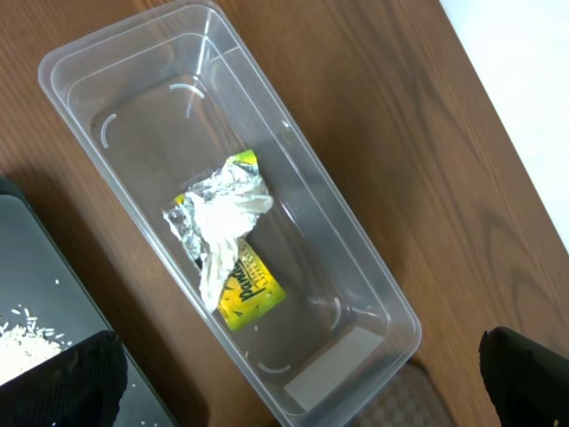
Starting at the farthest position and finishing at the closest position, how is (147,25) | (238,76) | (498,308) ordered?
(498,308)
(238,76)
(147,25)

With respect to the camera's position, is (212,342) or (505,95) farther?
(505,95)

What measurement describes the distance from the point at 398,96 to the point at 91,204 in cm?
34.6

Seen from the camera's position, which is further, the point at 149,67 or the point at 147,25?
the point at 149,67

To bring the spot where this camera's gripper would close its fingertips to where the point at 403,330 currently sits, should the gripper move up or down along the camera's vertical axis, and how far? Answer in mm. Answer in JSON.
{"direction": "down", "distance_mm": 63}

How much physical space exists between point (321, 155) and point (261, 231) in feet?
0.34

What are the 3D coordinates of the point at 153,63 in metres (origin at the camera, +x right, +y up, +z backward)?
(-0.107, 0.123, -0.318)

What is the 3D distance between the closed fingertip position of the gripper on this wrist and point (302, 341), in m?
0.30

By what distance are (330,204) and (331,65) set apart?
0.20 m

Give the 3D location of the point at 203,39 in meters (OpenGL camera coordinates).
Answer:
(-0.063, 0.134, -0.300)

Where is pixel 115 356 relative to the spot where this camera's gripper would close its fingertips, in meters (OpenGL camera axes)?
(-0.044, -0.001, -0.001)

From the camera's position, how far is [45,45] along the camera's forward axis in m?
0.33

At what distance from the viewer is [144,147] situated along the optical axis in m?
0.35

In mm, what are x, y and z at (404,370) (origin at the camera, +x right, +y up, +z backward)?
(130, -170, -409)

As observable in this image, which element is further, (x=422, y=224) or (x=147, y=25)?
(x=422, y=224)

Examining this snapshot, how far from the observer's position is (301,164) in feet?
1.01

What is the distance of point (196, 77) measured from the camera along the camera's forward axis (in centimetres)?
36.3

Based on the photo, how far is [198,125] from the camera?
367 mm

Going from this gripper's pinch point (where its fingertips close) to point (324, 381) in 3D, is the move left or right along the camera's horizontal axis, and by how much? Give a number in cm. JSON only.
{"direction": "right", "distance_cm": 3.1}

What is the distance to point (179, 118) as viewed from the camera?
1.185ft

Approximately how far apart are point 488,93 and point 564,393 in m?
0.52

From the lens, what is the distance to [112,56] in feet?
0.90

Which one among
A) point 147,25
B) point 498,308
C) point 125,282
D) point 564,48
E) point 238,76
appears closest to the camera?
point 147,25

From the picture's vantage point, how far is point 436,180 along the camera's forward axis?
1.490 feet

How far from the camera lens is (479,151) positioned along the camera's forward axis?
0.48m

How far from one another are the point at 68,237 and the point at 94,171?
6.0 cm

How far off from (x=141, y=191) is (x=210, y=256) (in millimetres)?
87
